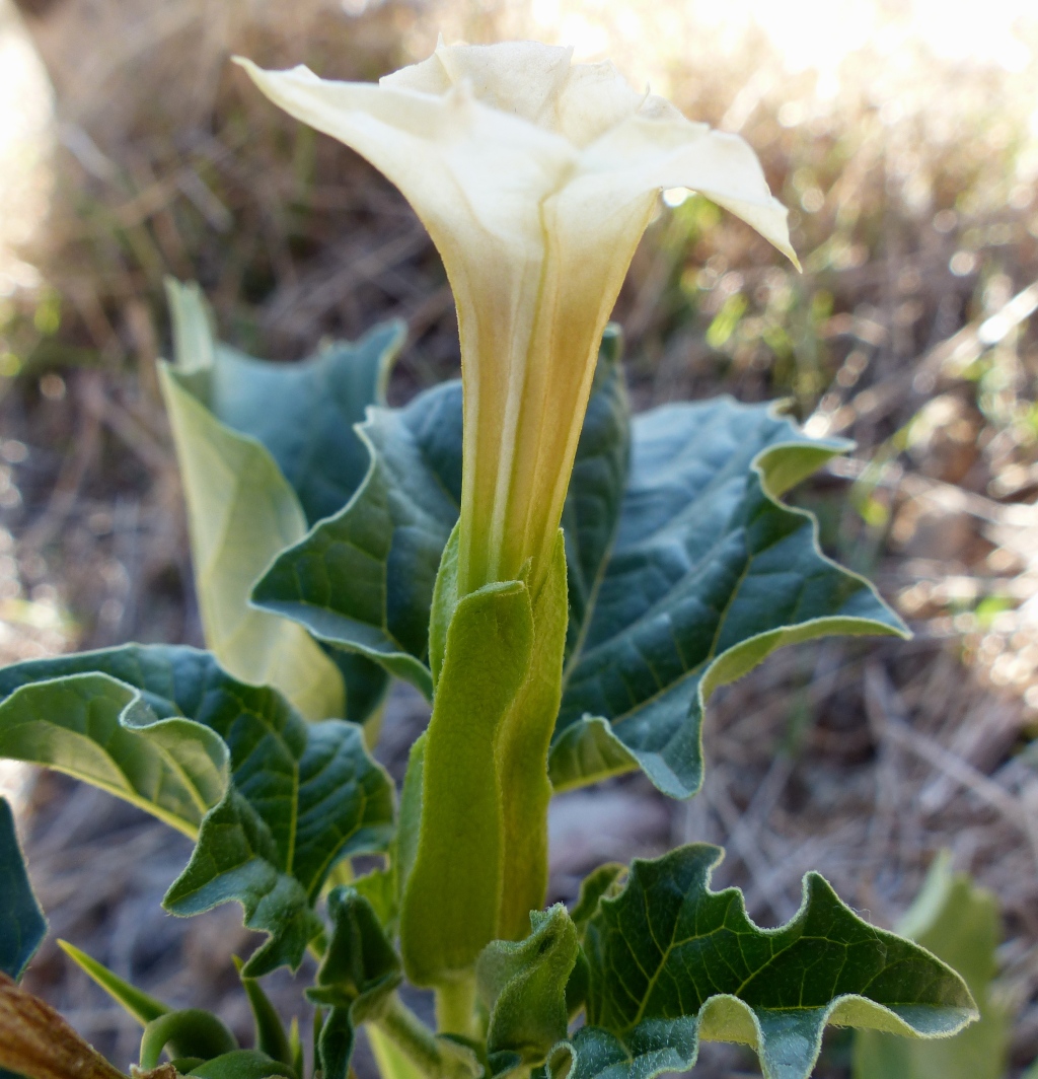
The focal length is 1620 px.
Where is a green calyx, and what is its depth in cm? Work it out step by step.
Position in the image: (483, 776)
Endpoints: (448, 1026), (560, 534)
Span in pixels = √((560 - 448)² + (1026 - 534)²) = 505 px
True span ≈ 4.1 cm
Distance from the camera = focal length × true span / span in pixels = 1620 × 4.1 / 505 = 13.2 cm
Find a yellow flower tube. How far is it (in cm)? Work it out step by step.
Position in the image: (525, 245)
Endpoints: (517, 43), (538, 590)
Span in pixels = √((538 - 517)² + (590 - 43)²) = 547 px
True span ≈ 3.9 cm
Distance from the camera = focal length × true span / span in pixels = 1620 × 3.9 / 547 = 11.6 cm
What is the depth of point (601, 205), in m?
0.110
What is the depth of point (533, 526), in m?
0.125
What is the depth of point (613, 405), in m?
0.178
